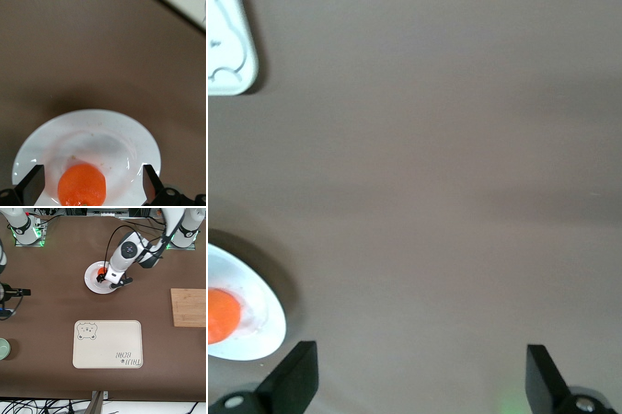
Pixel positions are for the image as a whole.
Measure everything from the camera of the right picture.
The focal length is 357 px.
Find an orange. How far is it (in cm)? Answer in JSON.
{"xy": [209, 316], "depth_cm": 45.0}
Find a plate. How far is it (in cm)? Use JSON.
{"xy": [256, 342], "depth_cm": 51.1}
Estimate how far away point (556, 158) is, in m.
0.343
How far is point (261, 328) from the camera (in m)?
0.504
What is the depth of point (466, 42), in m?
0.303
